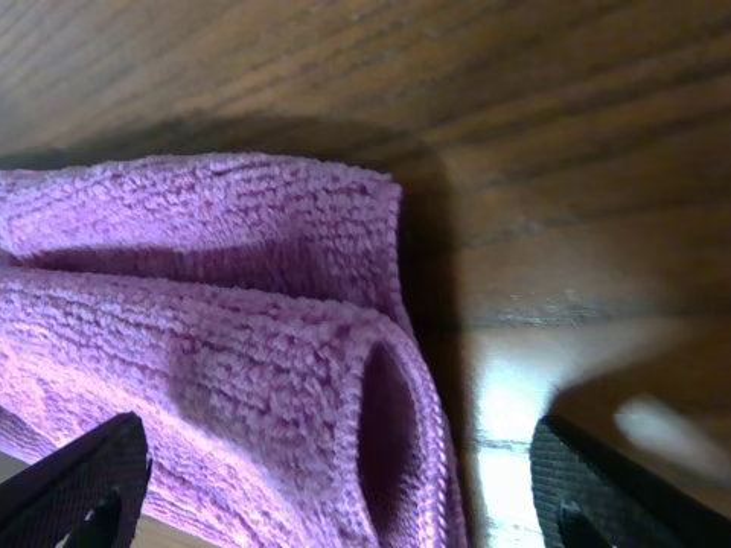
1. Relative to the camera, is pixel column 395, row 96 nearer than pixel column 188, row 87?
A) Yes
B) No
A
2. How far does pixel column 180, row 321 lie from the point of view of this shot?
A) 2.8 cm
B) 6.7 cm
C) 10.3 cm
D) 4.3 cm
C
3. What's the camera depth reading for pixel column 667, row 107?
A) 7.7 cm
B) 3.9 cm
A
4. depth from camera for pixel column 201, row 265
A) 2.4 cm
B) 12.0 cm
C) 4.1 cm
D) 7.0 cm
B
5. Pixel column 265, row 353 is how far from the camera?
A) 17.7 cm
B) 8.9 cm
B
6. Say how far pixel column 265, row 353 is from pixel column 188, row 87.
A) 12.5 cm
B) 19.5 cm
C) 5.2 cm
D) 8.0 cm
D
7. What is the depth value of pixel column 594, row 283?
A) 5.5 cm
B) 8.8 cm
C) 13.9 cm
B
